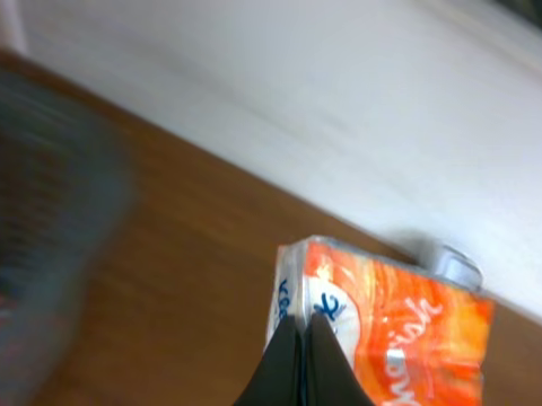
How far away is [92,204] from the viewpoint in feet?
1.755

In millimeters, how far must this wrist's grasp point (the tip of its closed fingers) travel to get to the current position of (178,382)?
402

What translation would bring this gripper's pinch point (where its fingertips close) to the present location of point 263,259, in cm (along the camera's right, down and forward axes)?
(-1.9, 5.4, 47.6)

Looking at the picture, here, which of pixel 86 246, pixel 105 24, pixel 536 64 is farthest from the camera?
pixel 105 24

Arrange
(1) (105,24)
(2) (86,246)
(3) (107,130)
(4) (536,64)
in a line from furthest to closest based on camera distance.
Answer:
(3) (107,130), (1) (105,24), (2) (86,246), (4) (536,64)

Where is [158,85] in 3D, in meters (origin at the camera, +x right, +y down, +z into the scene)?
(-0.177, -0.188, 0.602)

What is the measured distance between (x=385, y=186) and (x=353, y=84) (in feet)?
0.597

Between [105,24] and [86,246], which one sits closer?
[86,246]

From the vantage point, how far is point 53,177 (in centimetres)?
53.9

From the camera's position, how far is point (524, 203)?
0.514 meters

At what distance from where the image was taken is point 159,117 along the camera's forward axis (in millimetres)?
650

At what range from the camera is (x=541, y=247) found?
0.558 metres

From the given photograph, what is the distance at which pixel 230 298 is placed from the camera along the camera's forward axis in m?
0.517

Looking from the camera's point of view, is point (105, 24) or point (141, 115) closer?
point (105, 24)

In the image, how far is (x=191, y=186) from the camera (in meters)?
0.608

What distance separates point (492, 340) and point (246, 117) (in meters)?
0.584

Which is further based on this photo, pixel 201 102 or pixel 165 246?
pixel 201 102

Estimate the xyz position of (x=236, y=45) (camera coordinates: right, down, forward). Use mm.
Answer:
(-46, -217, 510)

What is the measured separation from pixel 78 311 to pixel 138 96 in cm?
35.7

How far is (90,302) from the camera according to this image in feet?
1.507

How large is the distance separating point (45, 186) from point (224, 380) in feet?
1.156

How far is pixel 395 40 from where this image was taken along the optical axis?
0.432 metres

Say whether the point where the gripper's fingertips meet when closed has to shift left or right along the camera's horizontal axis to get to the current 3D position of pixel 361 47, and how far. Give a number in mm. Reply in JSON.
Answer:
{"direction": "right", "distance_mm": 106}

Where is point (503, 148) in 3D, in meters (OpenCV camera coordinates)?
(0.318, -0.075, 0.472)

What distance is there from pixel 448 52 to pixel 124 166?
485 mm

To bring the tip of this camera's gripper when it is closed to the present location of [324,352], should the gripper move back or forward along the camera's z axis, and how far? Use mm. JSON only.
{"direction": "back", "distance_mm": 22}

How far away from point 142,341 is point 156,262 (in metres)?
0.106
